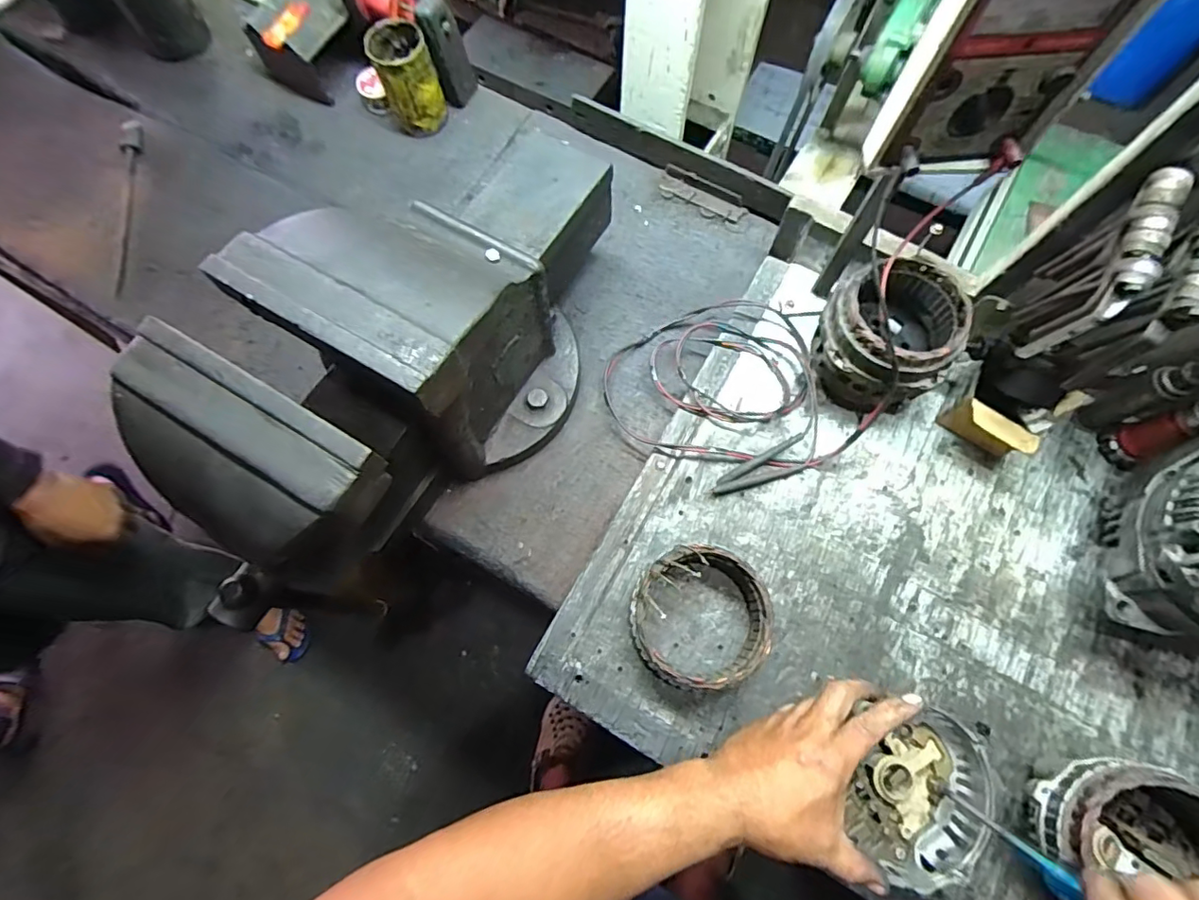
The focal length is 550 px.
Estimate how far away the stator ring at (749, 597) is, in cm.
52.6
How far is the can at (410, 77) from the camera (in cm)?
74.7
